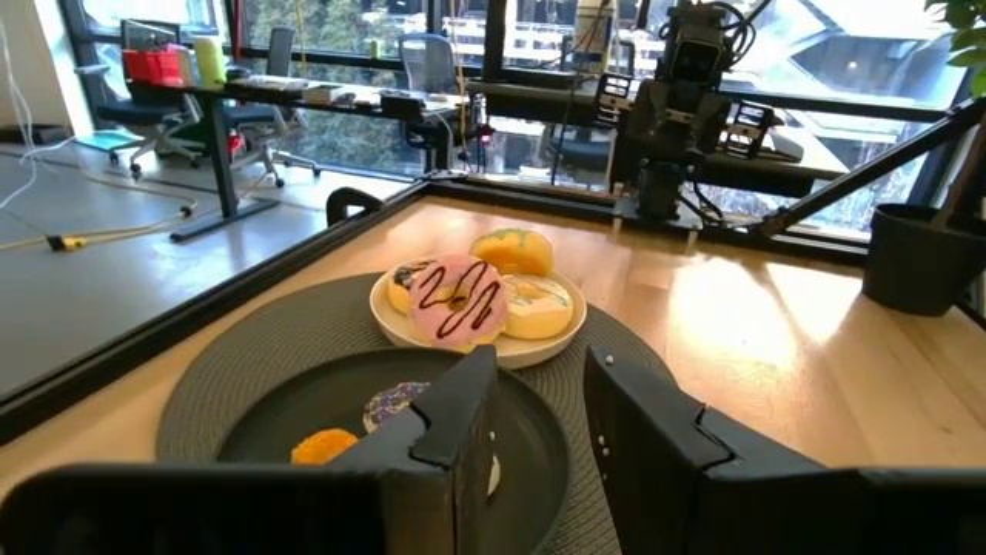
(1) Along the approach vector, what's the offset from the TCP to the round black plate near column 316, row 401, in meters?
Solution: 0.175 m
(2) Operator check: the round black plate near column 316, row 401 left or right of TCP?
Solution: left
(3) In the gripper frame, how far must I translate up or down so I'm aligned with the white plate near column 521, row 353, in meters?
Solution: down 0.123 m
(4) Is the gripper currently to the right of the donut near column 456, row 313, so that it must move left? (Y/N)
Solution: Y
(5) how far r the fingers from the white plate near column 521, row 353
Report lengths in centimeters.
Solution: 26.8 cm
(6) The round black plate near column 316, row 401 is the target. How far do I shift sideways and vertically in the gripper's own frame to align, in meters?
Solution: left 0.126 m, down 0.123 m
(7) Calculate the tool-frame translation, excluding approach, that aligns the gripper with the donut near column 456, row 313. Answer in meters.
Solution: left 0.043 m, down 0.102 m
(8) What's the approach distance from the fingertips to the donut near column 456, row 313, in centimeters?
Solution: 26.7 cm
